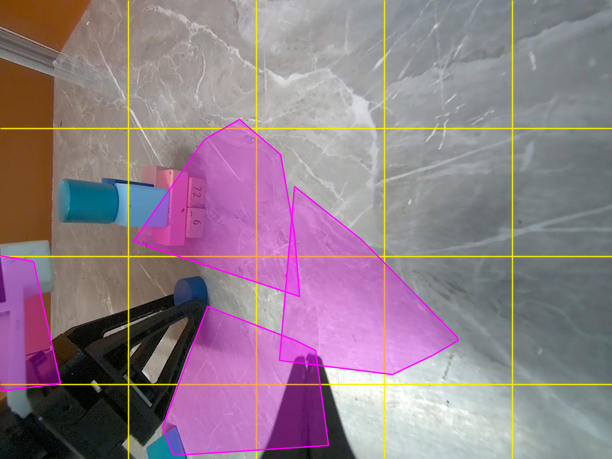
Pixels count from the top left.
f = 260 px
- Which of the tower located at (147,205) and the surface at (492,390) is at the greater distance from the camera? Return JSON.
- {"estimate": "tower located at (147,205)"}
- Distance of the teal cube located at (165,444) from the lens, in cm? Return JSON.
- {"estimate_cm": 25}
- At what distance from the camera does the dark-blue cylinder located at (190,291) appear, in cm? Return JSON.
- {"estimate_cm": 23}
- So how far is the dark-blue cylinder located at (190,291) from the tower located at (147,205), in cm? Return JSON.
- {"estimate_cm": 8}
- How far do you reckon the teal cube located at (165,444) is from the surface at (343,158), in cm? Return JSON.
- {"estimate_cm": 30}
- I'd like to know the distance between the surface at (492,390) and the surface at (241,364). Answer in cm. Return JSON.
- {"estimate_cm": 17}
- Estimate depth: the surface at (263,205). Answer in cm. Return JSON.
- {"estimate_cm": 19}
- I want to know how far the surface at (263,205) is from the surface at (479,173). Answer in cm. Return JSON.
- {"estimate_cm": 14}
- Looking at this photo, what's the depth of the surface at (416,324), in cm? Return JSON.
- {"estimate_cm": 13}
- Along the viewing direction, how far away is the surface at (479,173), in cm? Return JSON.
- {"estimate_cm": 12}
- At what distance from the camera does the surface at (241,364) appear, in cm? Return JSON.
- {"estimate_cm": 21}
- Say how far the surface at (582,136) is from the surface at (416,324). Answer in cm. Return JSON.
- {"estimate_cm": 10}
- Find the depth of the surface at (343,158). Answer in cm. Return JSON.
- {"estimate_cm": 16}
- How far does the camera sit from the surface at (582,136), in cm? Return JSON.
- {"estimate_cm": 10}
